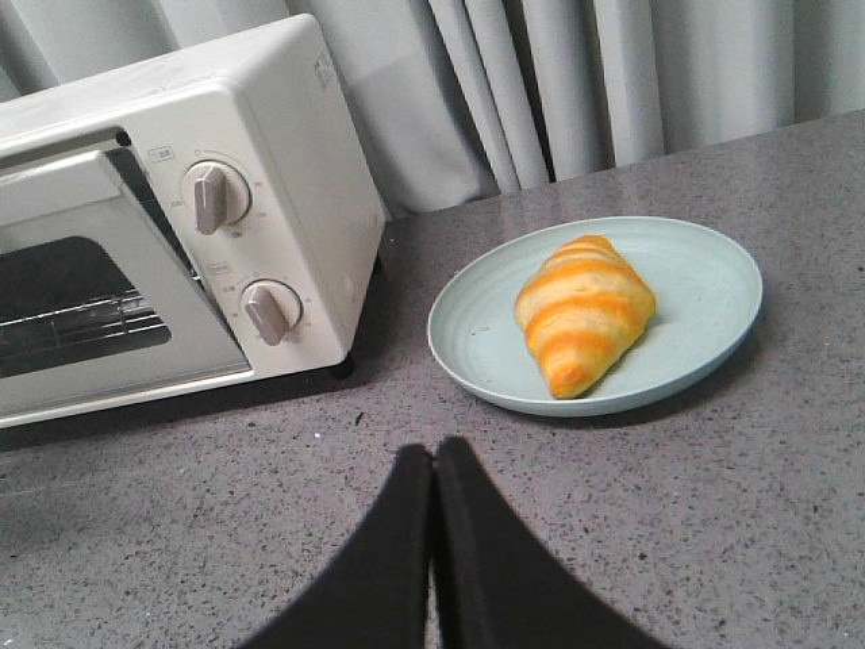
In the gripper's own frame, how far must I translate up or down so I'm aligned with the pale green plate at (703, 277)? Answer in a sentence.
In the gripper frame, the vertical correction needed to align with the pale green plate at (703, 277) is 6 cm down.
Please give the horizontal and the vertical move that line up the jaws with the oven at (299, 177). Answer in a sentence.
You'd go 8 cm to the left and 1 cm up.
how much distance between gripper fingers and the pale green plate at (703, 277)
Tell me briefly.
approx 35 cm
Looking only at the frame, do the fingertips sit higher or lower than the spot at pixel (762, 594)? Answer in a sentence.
In the frame, the fingertips appear higher than the spot at pixel (762, 594).
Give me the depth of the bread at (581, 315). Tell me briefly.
Around 37 cm.
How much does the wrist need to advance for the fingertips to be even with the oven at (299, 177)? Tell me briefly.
31 cm or so.
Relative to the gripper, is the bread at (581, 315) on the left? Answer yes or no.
No
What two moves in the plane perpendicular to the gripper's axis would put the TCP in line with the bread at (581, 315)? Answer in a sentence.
To center the bread at (581, 315) on the tool axis, the gripper moves 8 cm to the right and 6 cm down.
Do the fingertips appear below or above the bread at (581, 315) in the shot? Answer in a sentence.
The fingertips appear below the bread at (581, 315) in the shot.
